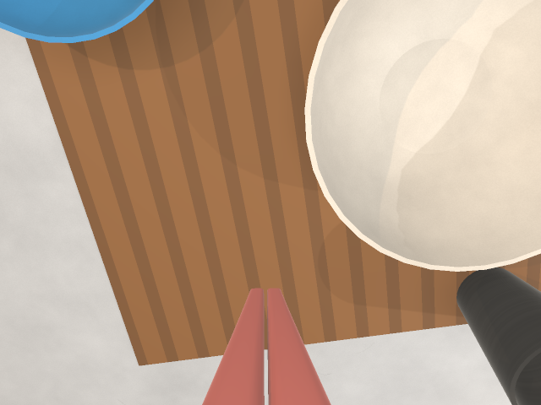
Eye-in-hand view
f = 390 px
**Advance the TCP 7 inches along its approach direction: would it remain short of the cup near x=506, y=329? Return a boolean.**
False

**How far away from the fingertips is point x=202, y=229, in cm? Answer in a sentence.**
Distance from the claw tips to point x=202, y=229 is estimated at 18.6 centimeters.

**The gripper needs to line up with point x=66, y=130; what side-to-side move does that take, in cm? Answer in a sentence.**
Measured left/right from the fingertips, point x=66, y=130 sits 13.9 centimeters to the left.

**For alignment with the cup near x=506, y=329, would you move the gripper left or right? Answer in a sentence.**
Relative to the gripper, the cup near x=506, y=329 is on the right.

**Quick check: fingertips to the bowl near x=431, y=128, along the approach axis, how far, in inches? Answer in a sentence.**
The fingertips would draw even with the bowl near x=431, y=128 after a forward move of 6.5 inches.

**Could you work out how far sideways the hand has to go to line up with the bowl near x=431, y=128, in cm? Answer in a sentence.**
To line the gripper up with the bowl near x=431, y=128, it needs to move 11.5 centimeters to the right.

